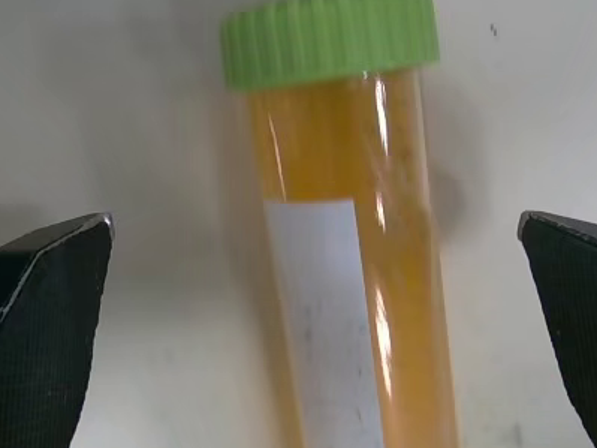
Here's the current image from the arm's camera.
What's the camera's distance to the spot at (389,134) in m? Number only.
0.10

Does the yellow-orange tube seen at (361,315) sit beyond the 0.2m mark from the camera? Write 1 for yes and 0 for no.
0

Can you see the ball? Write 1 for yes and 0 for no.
0

